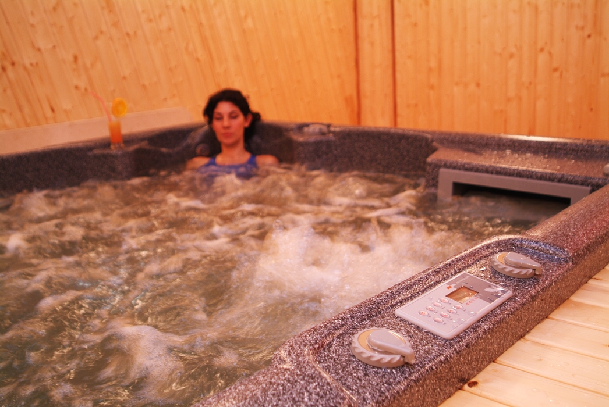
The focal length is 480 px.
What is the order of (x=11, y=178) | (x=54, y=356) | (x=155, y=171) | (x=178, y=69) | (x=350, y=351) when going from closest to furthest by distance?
(x=350, y=351)
(x=54, y=356)
(x=11, y=178)
(x=155, y=171)
(x=178, y=69)

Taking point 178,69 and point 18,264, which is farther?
point 178,69

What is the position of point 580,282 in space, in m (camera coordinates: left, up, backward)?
(-0.55, -0.16, -0.97)

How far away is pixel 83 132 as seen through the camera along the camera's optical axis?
2721 mm

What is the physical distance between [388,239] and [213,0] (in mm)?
2324

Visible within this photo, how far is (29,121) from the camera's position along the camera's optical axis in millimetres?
2557

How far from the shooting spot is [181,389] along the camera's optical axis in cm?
94

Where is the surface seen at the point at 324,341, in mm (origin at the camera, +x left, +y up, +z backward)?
(-30, -203, -716)

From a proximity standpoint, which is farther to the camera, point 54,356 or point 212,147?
point 212,147

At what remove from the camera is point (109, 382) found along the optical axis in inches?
38.5

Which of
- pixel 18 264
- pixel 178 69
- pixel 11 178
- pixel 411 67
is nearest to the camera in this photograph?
pixel 18 264

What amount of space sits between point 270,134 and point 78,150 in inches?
39.8

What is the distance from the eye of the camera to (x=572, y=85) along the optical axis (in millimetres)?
3057

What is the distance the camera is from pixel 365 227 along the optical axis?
175 cm

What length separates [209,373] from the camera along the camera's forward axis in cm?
99

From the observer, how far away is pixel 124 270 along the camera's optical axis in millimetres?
1511

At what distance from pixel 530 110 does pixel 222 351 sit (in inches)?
116

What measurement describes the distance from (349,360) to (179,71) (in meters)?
2.79

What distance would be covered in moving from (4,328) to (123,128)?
185cm

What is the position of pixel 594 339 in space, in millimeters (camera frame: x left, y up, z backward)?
(-476, -225, -797)

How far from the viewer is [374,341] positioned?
2.22 feet

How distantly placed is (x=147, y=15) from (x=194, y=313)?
2278 millimetres
